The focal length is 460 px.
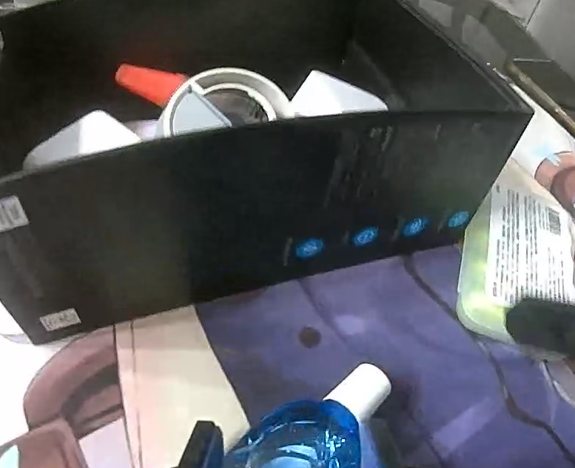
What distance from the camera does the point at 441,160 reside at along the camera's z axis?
13.9cm

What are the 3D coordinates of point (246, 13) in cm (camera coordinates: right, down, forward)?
(-2.0, -10.8, 20.2)

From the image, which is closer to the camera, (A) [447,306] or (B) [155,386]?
(B) [155,386]

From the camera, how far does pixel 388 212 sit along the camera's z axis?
0.15 metres

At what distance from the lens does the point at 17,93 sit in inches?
6.23

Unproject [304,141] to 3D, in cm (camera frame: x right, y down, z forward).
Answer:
(0.4, -2.4, 11.6)

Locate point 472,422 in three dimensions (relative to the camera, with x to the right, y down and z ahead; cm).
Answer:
(6.5, 6.3, 13.8)

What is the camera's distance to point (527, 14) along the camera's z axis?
73.3 centimetres

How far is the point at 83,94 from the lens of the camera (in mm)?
191

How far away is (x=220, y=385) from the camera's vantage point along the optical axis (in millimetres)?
138

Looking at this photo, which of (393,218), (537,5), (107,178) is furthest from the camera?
(537,5)

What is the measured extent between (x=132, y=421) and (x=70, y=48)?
0.512ft

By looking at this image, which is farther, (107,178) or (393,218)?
(393,218)

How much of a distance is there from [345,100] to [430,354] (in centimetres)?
10.4

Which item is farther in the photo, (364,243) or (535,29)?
(535,29)

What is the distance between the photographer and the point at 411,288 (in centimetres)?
17.1

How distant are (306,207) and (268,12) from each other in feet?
0.41

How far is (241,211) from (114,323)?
6.1 cm

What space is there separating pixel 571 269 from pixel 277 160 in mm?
137

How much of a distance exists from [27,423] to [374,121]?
0.457 ft

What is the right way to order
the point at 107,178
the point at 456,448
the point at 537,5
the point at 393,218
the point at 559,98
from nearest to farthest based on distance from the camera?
the point at 107,178 < the point at 456,448 < the point at 393,218 < the point at 559,98 < the point at 537,5

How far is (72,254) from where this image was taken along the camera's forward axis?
4.45 inches

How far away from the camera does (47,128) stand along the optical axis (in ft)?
0.60
